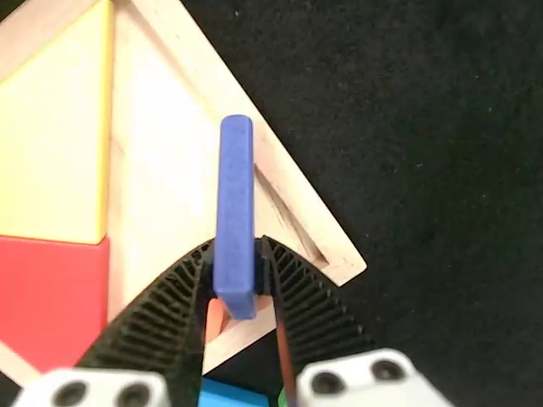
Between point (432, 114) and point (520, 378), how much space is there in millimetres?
127

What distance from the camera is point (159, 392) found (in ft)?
0.23

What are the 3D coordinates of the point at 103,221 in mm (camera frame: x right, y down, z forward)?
(-52, 8, 123)

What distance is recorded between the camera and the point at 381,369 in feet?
0.26

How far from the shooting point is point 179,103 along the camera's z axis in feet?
0.37

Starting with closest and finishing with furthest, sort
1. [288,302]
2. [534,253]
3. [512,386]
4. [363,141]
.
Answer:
[288,302] < [363,141] < [534,253] < [512,386]

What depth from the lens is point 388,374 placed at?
78mm

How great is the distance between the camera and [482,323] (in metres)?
0.15

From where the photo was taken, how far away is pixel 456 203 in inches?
5.30

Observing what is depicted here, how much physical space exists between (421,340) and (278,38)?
0.410 ft

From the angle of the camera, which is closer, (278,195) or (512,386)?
(278,195)

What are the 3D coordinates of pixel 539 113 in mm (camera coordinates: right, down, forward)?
(89, -28, 126)

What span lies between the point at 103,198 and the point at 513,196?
13.8 cm

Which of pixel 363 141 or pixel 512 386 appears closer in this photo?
pixel 363 141

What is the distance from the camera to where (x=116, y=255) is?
0.418 feet

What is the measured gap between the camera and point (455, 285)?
5.76 inches

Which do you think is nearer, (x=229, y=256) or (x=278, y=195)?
(x=229, y=256)

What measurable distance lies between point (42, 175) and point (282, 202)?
0.07m

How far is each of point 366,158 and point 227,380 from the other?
10.0cm

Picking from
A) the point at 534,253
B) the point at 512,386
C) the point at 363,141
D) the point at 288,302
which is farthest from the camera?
the point at 512,386

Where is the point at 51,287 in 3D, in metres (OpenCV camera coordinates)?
(-0.069, 0.029, 0.124)

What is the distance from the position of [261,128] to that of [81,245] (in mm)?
67

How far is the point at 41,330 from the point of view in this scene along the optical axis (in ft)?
0.42
